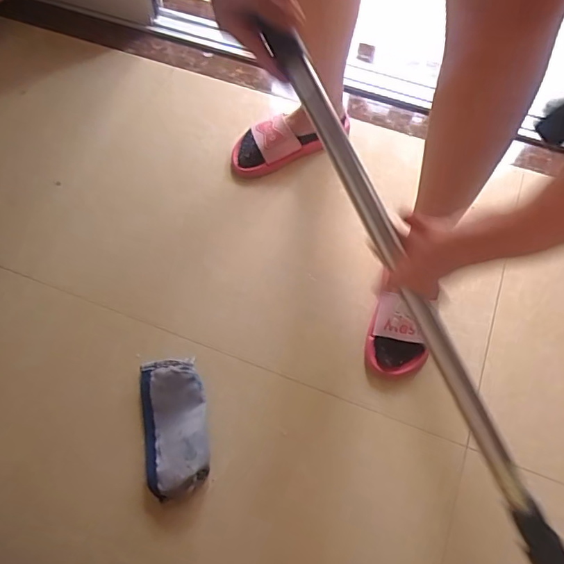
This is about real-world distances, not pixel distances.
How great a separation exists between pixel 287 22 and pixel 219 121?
0.600 m

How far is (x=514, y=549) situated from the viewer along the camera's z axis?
67.2 centimetres

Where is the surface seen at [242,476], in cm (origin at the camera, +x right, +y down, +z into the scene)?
(-6.0, 29.4, 71.7)

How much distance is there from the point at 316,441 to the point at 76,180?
83.3 centimetres

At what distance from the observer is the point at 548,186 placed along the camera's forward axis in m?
0.984

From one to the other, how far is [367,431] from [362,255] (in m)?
0.315

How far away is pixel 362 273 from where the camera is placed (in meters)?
0.867

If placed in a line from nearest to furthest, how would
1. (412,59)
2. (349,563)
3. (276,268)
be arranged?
(349,563)
(276,268)
(412,59)

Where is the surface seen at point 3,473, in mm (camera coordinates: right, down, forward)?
(-438, 301, 747)

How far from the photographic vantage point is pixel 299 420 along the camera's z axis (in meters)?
0.752

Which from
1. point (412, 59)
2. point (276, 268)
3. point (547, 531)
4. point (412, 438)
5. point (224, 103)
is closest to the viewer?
point (547, 531)

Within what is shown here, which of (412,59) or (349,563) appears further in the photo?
(412,59)

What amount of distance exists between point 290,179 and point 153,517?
2.170ft

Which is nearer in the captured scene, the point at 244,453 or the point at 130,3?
the point at 244,453

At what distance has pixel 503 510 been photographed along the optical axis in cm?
69.6

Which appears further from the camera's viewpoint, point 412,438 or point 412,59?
point 412,59

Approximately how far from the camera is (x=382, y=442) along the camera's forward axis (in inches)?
29.58

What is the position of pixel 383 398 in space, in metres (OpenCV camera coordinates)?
(0.167, 0.191, 0.778)

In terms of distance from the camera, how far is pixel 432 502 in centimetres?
71.4

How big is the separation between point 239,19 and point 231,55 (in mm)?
746

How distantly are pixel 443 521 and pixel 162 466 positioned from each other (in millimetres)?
423

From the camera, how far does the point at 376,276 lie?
0.860 meters

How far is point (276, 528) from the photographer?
68.9 centimetres
